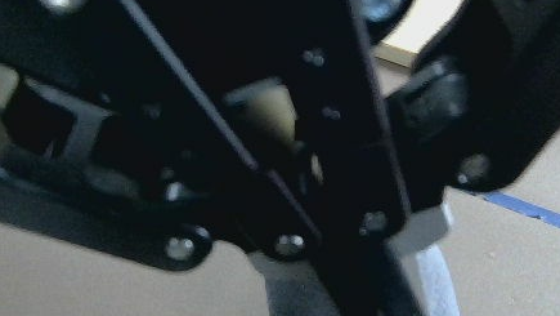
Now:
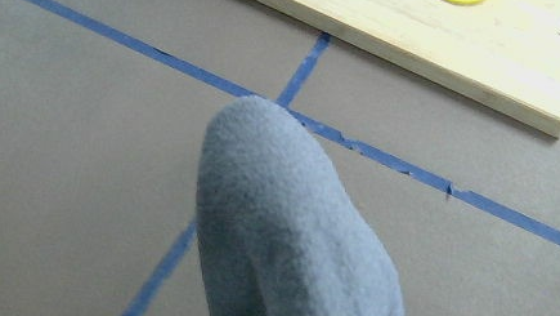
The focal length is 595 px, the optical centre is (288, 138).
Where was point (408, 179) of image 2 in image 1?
[539, 224]
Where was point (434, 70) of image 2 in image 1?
hidden
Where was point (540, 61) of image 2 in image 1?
out of view
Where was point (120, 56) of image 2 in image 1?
hidden
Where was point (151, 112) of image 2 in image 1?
hidden
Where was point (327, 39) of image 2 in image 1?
hidden
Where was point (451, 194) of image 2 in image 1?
out of view
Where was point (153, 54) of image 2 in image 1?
hidden
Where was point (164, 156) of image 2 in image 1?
hidden
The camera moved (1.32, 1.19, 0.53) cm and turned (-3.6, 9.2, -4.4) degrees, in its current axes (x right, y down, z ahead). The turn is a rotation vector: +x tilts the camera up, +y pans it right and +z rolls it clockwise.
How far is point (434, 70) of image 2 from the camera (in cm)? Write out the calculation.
In image 1: hidden, so can't triangulate
Estimated depth ≈ 43.0 cm
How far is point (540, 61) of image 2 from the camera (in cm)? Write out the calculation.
In image 1: out of view, so can't triangulate
Estimated depth ≈ 44.0 cm
